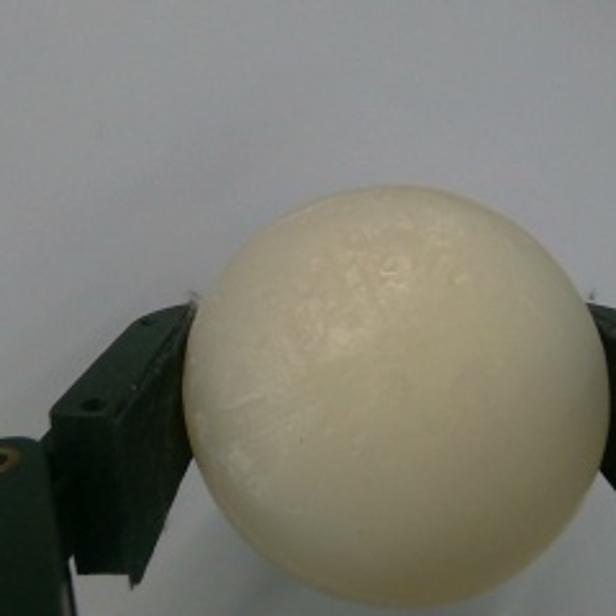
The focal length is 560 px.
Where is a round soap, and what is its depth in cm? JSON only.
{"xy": [396, 388], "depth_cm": 7.2}
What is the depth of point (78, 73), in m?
0.221
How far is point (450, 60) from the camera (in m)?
0.221
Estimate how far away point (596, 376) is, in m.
0.079
